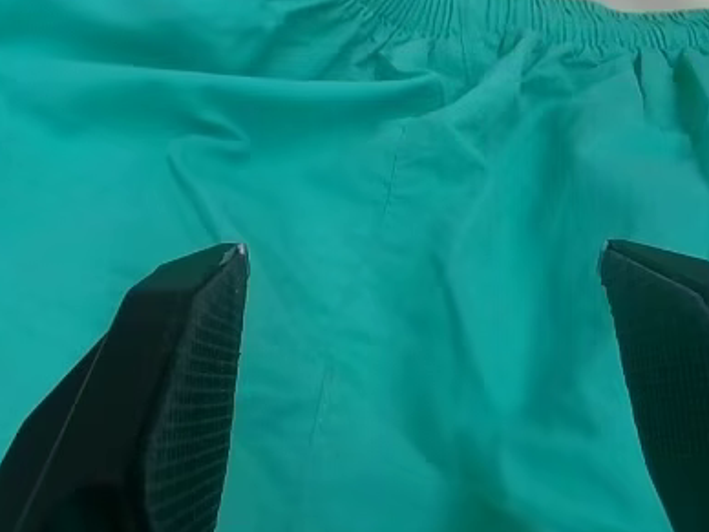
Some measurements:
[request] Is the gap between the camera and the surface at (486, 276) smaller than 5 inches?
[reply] No.
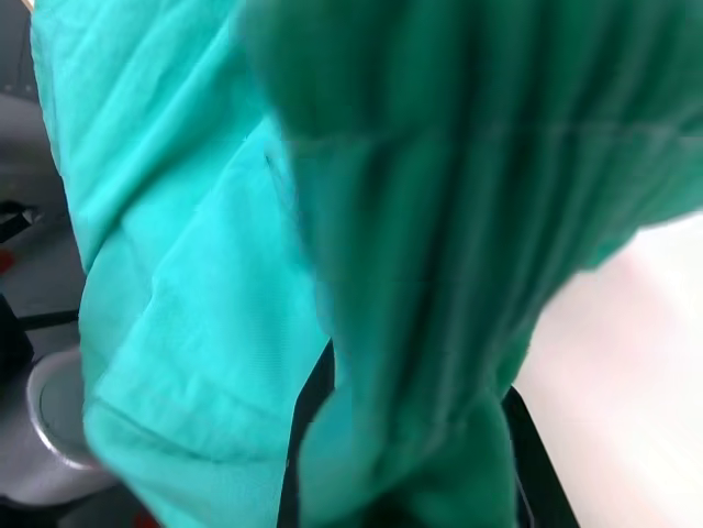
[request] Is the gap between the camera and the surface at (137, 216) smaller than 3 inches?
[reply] No.
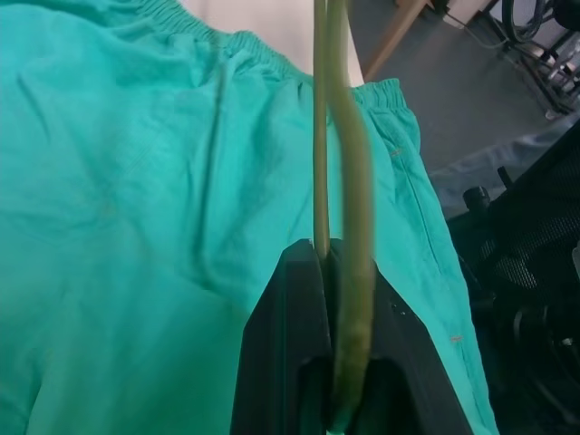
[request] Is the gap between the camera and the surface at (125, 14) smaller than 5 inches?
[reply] No.
